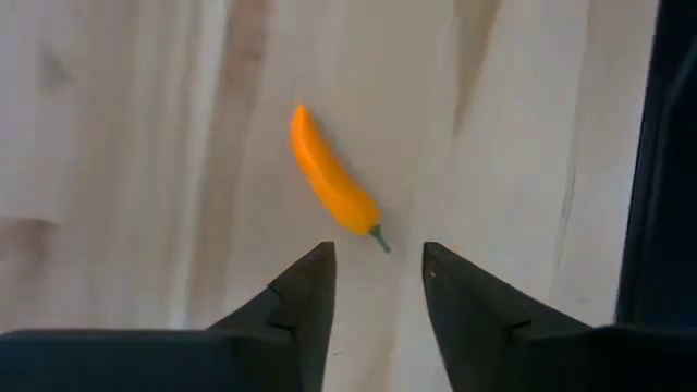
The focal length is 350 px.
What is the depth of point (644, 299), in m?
0.207
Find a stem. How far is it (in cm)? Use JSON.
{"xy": [376, 232], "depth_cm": 14.7}
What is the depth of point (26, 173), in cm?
11.3
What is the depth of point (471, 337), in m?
0.072
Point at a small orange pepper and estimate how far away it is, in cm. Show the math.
Location: (346, 200)
Edge pixels: (318, 197), (349, 175)
Span in the image = √((349 − 318)² + (197 − 175)²) = 38 px
Physical span ≈ 1.5 cm
Depth = focal length × physical span ÷ span in the image = 350 × 1.5 ÷ 38 = 13.8 cm
